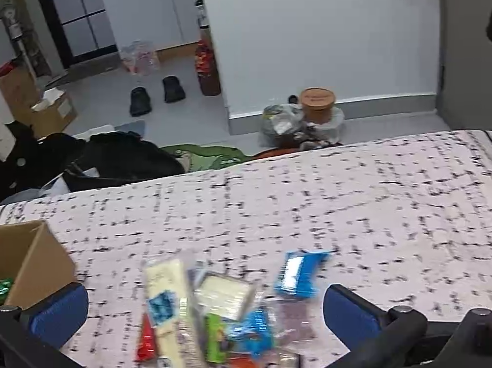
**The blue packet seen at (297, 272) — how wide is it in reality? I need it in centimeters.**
3.4 cm

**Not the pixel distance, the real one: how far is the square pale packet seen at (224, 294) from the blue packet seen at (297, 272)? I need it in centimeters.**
7.2 cm

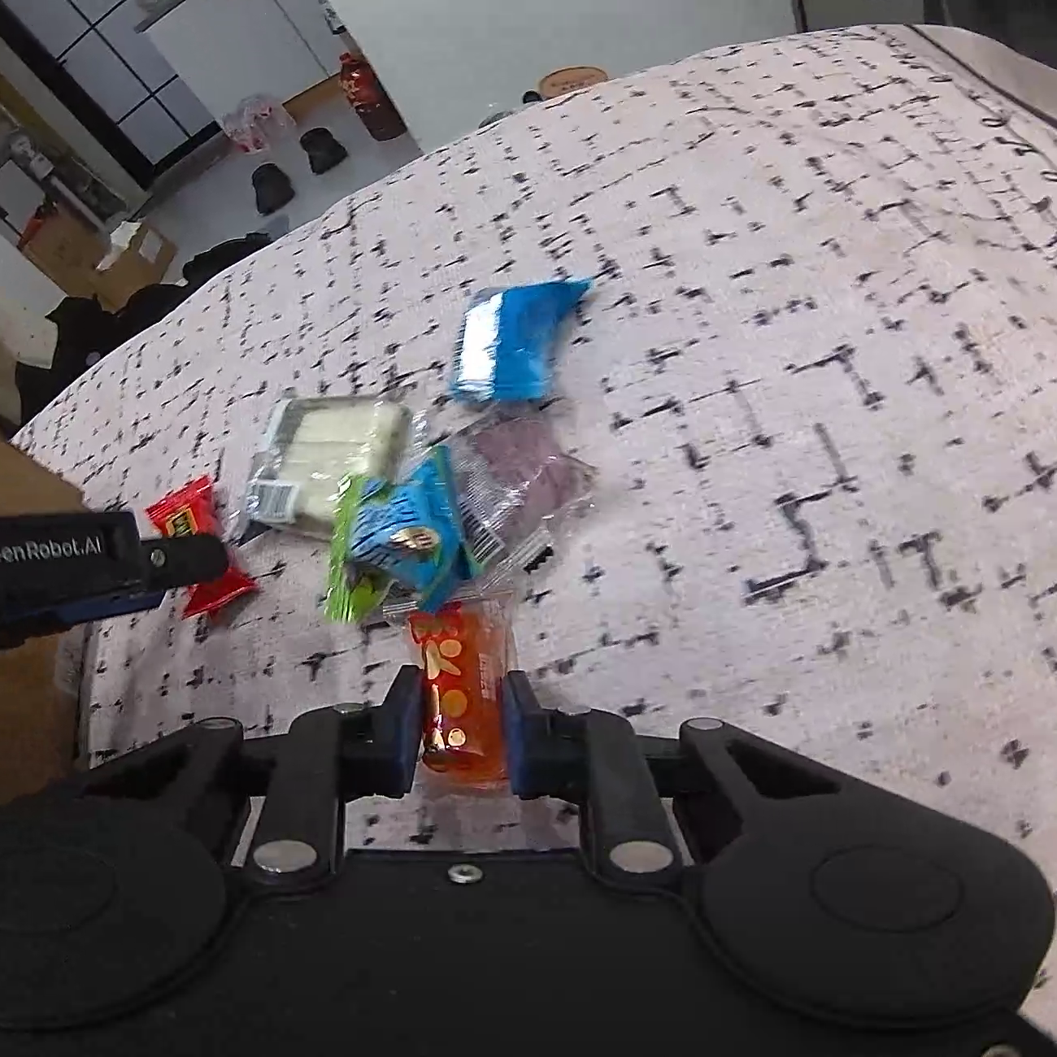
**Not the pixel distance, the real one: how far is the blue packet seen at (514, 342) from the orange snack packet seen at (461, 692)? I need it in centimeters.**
11.4 cm

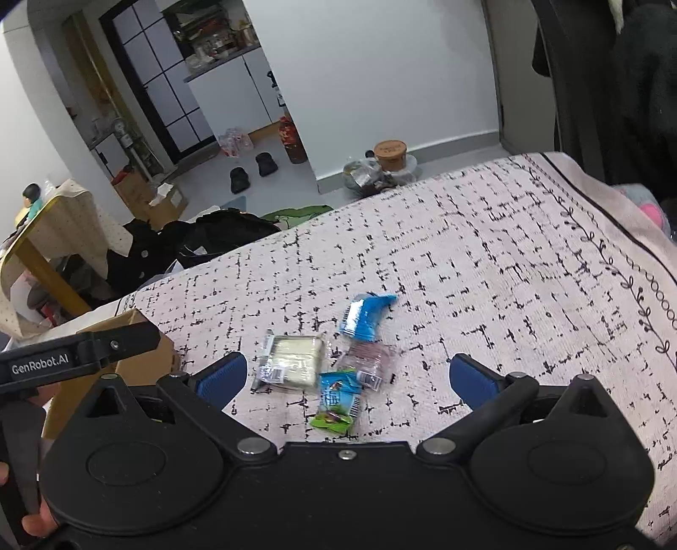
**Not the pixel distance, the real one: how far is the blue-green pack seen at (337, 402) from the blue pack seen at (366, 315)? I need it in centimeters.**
8.6 cm

